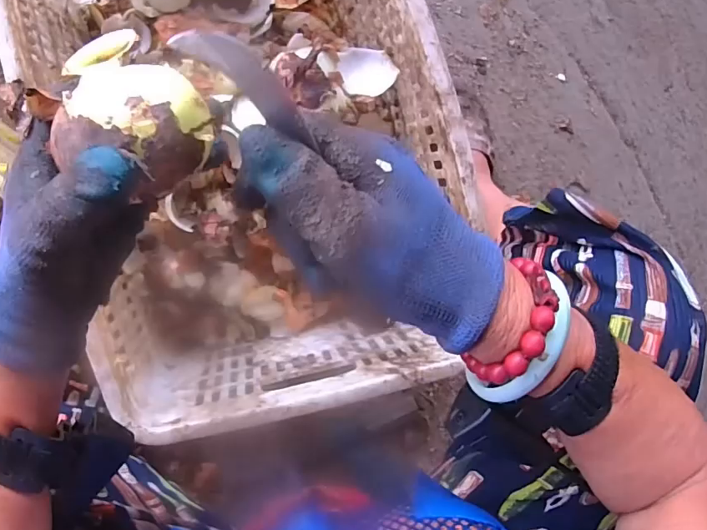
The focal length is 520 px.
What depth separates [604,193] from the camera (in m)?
0.808

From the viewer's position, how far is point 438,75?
41.0cm

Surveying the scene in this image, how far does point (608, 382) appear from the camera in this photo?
0.761 feet

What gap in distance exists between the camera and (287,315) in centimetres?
59.0

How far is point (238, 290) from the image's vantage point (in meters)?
0.559

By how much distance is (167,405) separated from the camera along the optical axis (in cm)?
45.3

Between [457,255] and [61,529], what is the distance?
1.016 feet

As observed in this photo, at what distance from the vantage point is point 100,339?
0.390 m

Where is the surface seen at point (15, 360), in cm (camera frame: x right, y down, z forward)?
(-16.4, 4.5, 21.0)

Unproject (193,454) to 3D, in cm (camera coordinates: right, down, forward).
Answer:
(-23.7, 28.9, 71.9)

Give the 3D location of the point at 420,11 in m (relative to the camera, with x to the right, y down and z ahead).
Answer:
(0.068, -0.213, 0.397)

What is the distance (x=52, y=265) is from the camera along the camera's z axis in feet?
0.616

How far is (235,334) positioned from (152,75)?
44.5cm

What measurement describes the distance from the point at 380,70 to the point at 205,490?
634mm

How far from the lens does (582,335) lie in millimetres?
232
